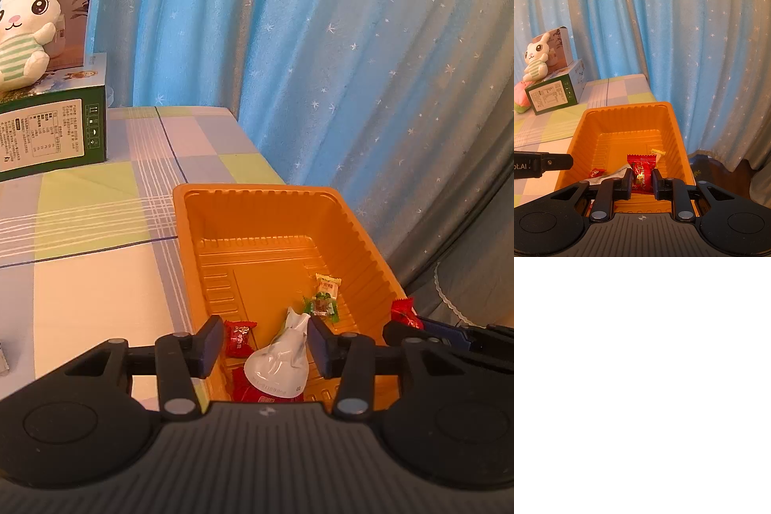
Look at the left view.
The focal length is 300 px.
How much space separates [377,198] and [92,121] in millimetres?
953

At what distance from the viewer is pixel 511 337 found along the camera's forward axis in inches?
5.67

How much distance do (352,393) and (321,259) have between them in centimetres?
32.9

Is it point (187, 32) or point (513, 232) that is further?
point (513, 232)

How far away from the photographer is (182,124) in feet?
1.772

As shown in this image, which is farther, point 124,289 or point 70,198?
point 70,198

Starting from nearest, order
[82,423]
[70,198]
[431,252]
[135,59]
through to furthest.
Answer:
[82,423]
[70,198]
[135,59]
[431,252]

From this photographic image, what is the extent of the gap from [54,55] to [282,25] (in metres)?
0.505

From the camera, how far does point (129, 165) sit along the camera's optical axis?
1.365 ft

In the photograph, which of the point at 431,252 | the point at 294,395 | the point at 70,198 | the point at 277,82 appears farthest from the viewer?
the point at 431,252

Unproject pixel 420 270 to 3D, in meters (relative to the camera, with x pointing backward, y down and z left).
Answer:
(-1.233, 0.068, -0.764)

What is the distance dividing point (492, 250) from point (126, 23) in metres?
1.250

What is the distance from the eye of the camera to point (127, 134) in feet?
1.555

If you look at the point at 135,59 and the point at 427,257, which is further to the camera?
the point at 427,257

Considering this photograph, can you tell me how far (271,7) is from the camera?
0.495 metres

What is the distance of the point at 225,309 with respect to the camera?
0.994 feet

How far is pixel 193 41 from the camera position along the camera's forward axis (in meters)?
0.572

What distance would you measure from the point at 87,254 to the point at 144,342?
127 mm

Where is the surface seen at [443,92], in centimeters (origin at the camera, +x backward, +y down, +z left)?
(-66.9, -50.6, -57.1)

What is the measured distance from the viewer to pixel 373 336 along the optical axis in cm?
30.5

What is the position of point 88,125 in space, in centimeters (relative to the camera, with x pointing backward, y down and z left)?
(-34.9, -18.9, 24.6)

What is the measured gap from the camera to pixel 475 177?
2.916 feet

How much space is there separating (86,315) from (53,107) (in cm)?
29.0
